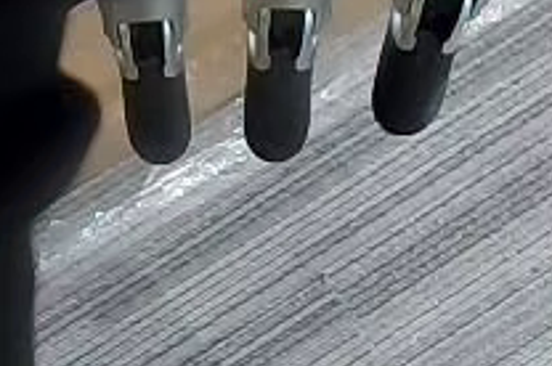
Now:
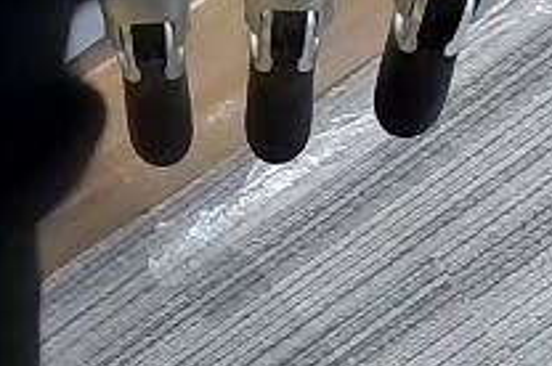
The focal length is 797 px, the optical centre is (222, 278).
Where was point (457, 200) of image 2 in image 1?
[350, 219]
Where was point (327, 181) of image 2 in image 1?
[225, 191]
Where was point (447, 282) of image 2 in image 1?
[335, 299]
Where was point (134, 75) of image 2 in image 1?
on the gripper
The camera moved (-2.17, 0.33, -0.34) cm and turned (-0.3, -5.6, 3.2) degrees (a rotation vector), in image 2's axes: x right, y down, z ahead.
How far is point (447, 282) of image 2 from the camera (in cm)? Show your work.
Match in image 1: (335, 299)
Lens distortion: small
With the camera's turn undone = (335, 299) rotated by (0.3, 5.6, -3.2) degrees = (417, 287)
Parallax in x = 417 - 447 = -30 px
Pixels from centre = 417 - 222 = 195 px
Depth = (focal length · move right - pixels from centre · move ahead) / parallax = (797 · (-2.17) - 195 · (-0.34)) / (-30) = (-1729.49 - (-66.3)) / (-30) = -1663.19 / (-30) = 55.4 cm
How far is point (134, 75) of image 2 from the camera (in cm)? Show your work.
Match in image 1: it moves with the camera, so can't triangulate
Depth by eye ≈ 15.8 cm
